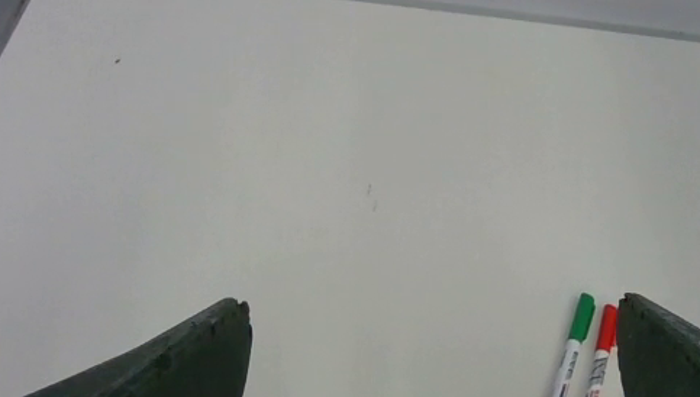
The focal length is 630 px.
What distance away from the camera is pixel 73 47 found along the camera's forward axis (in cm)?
60.6

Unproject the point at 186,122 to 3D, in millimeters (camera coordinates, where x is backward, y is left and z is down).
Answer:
(-559, 136, -64)

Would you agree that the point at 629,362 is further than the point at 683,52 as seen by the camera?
No

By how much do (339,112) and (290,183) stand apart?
0.089 m

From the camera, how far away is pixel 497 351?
443mm

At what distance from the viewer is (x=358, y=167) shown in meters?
0.537

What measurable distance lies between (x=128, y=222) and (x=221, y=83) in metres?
0.158

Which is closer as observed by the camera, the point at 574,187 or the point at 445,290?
the point at 445,290

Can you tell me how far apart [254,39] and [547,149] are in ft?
0.970

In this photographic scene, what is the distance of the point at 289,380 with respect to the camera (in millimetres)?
430

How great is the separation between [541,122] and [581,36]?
142mm

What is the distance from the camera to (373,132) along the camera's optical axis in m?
0.560

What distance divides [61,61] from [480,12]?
1.374 feet

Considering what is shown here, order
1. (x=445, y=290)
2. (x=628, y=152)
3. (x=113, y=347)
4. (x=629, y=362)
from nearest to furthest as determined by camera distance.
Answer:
(x=629, y=362)
(x=113, y=347)
(x=445, y=290)
(x=628, y=152)

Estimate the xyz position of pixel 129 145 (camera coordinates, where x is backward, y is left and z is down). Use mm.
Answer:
(-543, 176, -42)

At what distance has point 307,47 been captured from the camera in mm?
619

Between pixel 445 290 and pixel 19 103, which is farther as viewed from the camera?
pixel 19 103

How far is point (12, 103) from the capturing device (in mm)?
564

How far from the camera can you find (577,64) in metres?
0.625

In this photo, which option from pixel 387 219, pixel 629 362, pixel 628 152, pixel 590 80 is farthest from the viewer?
pixel 590 80

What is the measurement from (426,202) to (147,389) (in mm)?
430

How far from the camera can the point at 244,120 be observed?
1.843 feet

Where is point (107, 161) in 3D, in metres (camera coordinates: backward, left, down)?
(-0.532, 0.189, -0.029)
